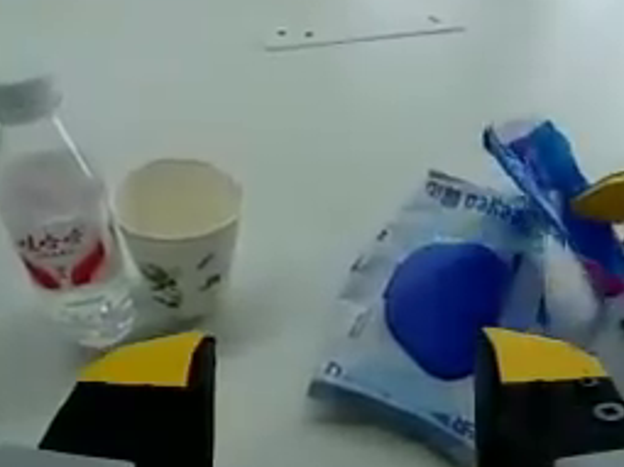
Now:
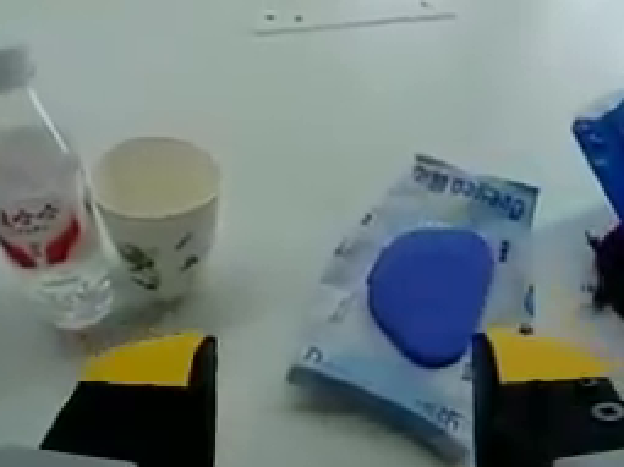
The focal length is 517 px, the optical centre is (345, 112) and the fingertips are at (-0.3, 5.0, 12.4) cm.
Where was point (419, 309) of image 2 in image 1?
[434, 322]
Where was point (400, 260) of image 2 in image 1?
[415, 274]
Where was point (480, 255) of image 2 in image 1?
[493, 268]
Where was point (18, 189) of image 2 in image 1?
[44, 214]
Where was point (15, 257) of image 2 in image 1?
[40, 280]
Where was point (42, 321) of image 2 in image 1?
[66, 340]
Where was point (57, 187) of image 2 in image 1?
[82, 211]
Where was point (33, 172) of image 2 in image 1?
[58, 197]
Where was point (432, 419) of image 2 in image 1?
[448, 429]
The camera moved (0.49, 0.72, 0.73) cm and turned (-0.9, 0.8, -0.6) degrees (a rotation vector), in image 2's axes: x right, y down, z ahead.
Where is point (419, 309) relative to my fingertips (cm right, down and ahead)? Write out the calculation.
Same point in image 1: (434, 322)
Lens distortion: too large to triangulate
Depth by eye ≈ 28.9 cm
Right of the camera ≈ 4.4 cm
Down from the camera ≈ 11.7 cm
From the fingertips = (right, down, depth) - fingertips = (4.4, 11.7, 28.9) - (-0.3, 5.0, 12.4) = (4.7, 6.7, 16.5) cm
Between the fingers? no
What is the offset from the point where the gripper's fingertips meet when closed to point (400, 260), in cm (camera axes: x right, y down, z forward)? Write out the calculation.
Same point in image 1: (415, 274)
Lens distortion: small
Without the rotation = (415, 274) rotated by (0.9, -0.8, 0.6) degrees = (406, 266)
Parallax in x = 406 - 400 = 6 px, too small to triangulate
Depth by eye ≈ 32.0 cm
Right of the camera ≈ 3.5 cm
Down from the camera ≈ 9.5 cm
From the fingertips = (right, down, depth) - fingertips = (3.5, 9.5, 32.0) - (-0.3, 5.0, 12.4) = (3.8, 4.5, 19.6) cm
Between the fingers? no
